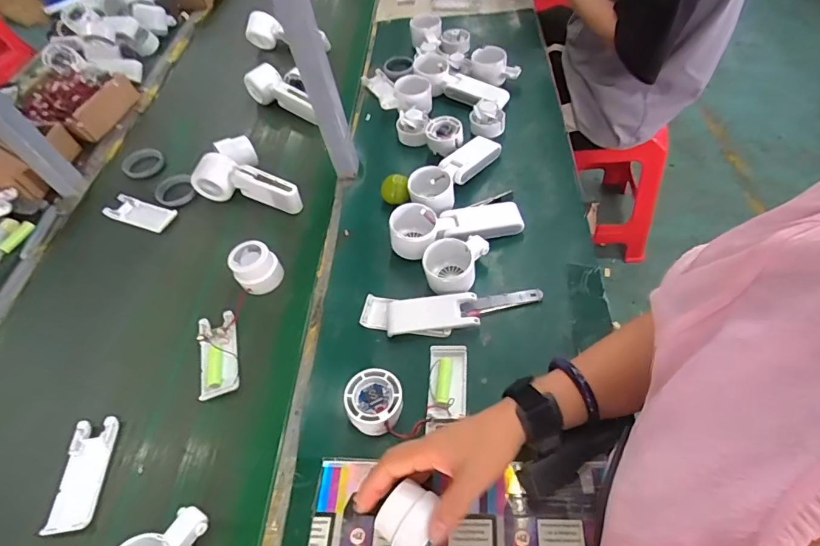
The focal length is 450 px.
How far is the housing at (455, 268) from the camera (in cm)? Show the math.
Opposite edges: (424, 252), (488, 252)
Actual size ~ 7.7 cm
Size in pixels = 488 - 424 = 64 px
Distance = focal length * actual size / size in pixels = 450 * 7.7 / 64 = 54.1 cm
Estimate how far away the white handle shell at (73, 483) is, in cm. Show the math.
Opposite edges: (106, 417), (65, 533)
Actual size ~ 12.6 cm
Size in pixels = sqrt((106 - 65)**2 + (533 - 417)**2) = 123 px
Distance = focal length * actual size / size in pixels = 450 * 12.6 / 123 = 46.1 cm
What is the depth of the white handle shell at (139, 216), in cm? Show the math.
Opposite edges: (105, 207), (167, 226)
Actual size ~ 9.9 cm
Size in pixels = sqrt((167 - 105)**2 + (226 - 207)**2) = 65 px
Distance = focal length * actual size / size in pixels = 450 * 9.9 / 65 = 68.5 cm
